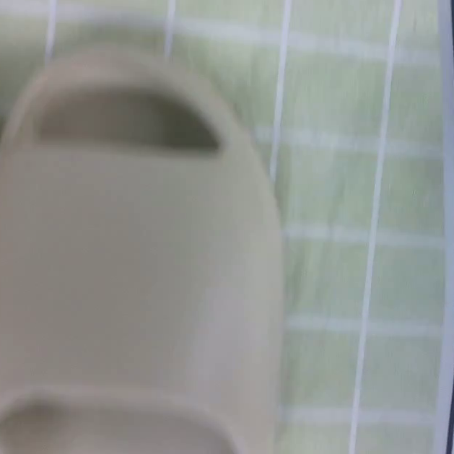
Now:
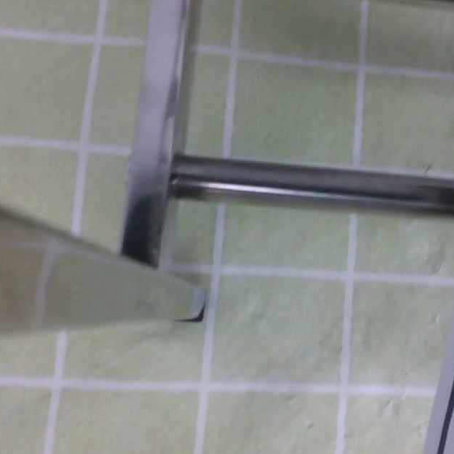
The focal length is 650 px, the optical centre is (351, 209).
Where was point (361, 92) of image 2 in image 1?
out of view
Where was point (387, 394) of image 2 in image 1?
out of view
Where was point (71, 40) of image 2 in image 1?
out of view
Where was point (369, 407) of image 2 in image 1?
out of view
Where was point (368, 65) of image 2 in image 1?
out of view
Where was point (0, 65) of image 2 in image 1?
out of view
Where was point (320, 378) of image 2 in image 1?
out of view
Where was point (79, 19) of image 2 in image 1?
out of view
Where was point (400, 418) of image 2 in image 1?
out of view
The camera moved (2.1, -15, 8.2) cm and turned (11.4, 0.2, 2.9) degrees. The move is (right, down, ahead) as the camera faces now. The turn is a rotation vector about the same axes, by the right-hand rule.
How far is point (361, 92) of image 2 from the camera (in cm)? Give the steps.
In image 1: out of view, so can't triangulate
Estimated depth ≈ 25.0 cm
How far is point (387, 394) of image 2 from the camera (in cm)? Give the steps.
In image 1: out of view, so can't triangulate
Estimated depth ≈ 23.3 cm
